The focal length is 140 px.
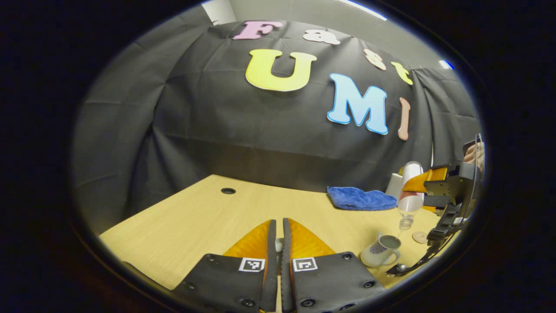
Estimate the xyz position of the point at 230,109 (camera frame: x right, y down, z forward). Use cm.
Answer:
(-19.9, -25.3, 53.6)

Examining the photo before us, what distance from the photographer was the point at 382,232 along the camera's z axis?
0.277 m

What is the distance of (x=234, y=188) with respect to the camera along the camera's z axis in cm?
52.4

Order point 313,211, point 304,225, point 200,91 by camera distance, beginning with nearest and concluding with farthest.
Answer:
1. point 304,225
2. point 313,211
3. point 200,91

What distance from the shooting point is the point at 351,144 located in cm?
58.5

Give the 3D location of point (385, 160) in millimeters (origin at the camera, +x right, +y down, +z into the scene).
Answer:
(602, -9, 595)

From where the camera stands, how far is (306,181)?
622 mm

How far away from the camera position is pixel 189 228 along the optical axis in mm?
223

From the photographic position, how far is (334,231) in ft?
1.026

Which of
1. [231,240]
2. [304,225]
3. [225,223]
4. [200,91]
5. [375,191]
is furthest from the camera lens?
[375,191]

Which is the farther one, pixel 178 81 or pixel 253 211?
pixel 178 81

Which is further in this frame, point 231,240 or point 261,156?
point 261,156

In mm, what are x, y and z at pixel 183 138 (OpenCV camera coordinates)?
(-443, -122, 541)

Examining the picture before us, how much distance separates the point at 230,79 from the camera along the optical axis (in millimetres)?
502

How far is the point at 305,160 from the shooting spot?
0.596 meters

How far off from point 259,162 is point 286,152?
5.02 inches

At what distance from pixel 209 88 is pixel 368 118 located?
2.575 ft

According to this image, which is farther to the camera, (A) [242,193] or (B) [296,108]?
(B) [296,108]

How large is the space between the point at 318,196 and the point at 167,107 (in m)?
0.888

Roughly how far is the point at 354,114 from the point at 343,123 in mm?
93

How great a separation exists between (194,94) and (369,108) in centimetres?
87.3

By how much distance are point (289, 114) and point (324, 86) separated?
0.833ft

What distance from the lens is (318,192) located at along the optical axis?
635 millimetres
